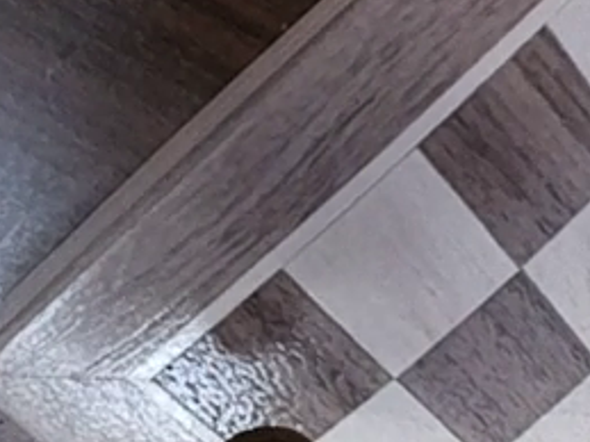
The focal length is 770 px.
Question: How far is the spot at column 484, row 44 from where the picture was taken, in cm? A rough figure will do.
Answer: The camera sees the spot at column 484, row 44 at a depth of 12 centimetres.

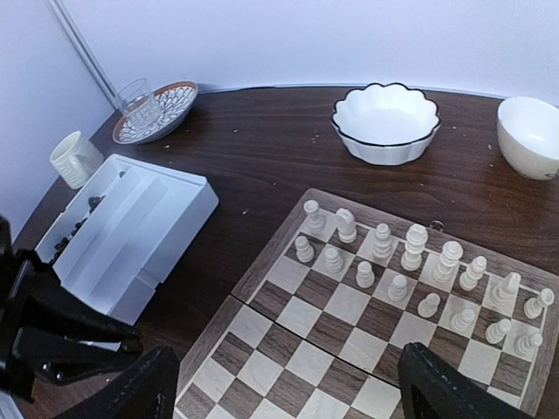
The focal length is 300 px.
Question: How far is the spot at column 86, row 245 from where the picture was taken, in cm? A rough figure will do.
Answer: The camera sees the spot at column 86, row 245 at a depth of 40 centimetres.

